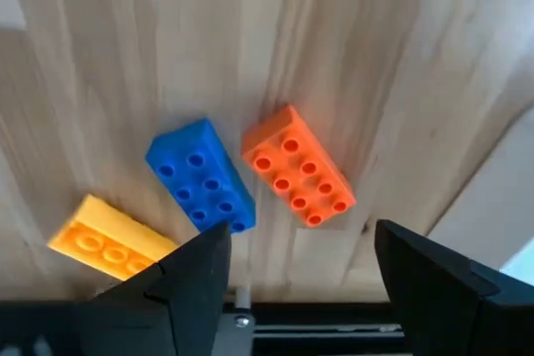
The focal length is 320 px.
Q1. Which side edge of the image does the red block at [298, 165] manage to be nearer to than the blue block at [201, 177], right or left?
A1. right

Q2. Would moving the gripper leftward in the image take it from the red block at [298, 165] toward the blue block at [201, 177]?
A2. yes

